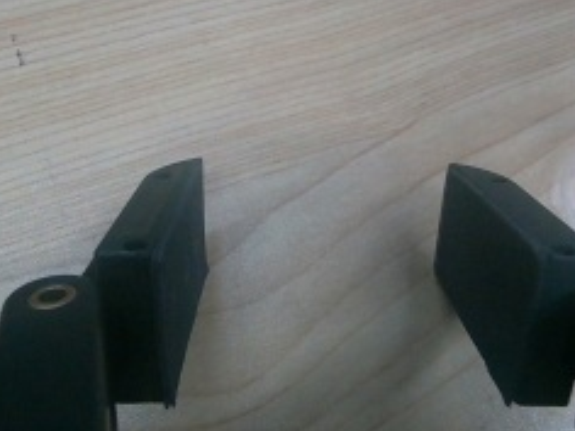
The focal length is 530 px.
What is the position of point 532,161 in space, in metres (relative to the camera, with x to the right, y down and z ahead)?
(0.058, -0.013, 0.125)

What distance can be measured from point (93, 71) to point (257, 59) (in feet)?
0.14

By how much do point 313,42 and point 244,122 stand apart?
0.104ft

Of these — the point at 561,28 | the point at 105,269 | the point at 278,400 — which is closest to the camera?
the point at 105,269

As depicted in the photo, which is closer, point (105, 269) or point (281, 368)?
point (105, 269)

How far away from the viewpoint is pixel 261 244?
0.371 feet

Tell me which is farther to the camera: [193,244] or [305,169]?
[305,169]

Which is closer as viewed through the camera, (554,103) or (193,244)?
(193,244)

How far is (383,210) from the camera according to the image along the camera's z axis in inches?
4.64

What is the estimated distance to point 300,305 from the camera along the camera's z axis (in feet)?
0.35

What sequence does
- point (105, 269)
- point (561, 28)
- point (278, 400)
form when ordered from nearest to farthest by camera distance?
point (105, 269), point (278, 400), point (561, 28)

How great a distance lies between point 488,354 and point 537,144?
66mm

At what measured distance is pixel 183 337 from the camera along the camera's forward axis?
0.08 meters

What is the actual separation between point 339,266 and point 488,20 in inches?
3.36

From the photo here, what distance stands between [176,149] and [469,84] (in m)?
0.08

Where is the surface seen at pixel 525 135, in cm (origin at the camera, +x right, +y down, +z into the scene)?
(5.7, -2.0, 12.8)

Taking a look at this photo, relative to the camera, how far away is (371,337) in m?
0.10

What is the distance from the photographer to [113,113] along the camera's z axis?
4.99 inches

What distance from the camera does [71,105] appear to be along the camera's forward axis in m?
0.13

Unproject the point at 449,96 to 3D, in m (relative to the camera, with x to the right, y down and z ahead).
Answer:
(0.041, -0.030, 0.133)

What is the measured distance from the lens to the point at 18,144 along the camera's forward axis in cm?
12.2

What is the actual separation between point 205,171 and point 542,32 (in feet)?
0.33

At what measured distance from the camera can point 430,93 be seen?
5.22 inches
